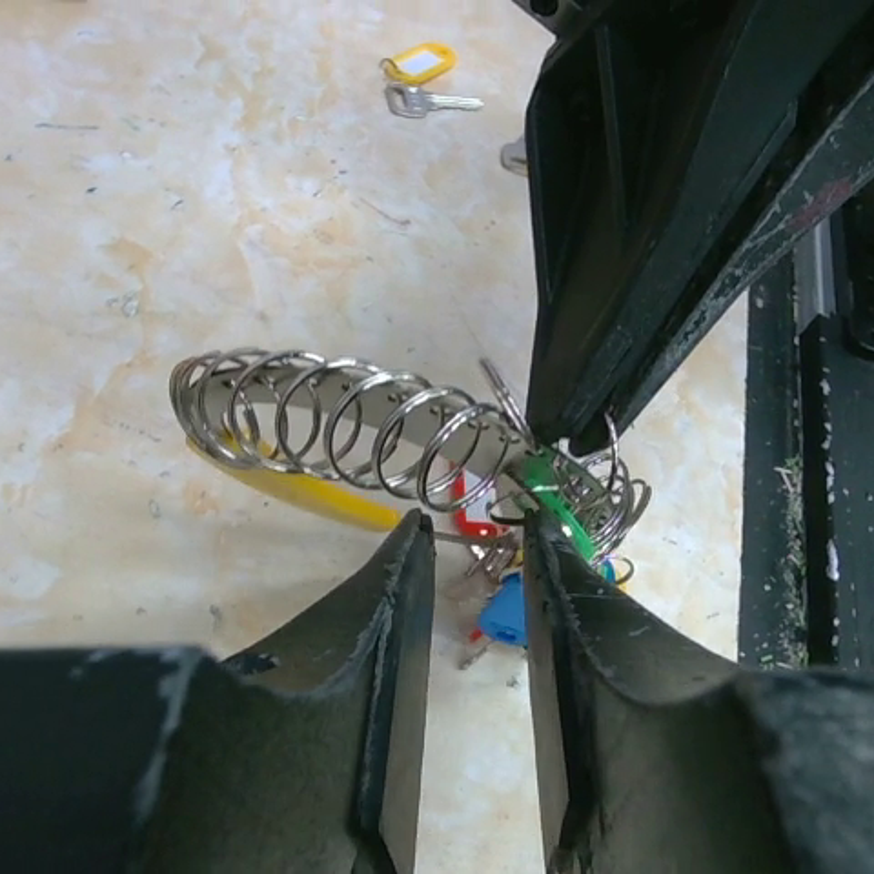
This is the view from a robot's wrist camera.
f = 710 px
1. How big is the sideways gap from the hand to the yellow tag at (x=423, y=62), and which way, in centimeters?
3.3 left
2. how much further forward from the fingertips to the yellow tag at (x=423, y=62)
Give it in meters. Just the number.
0.328
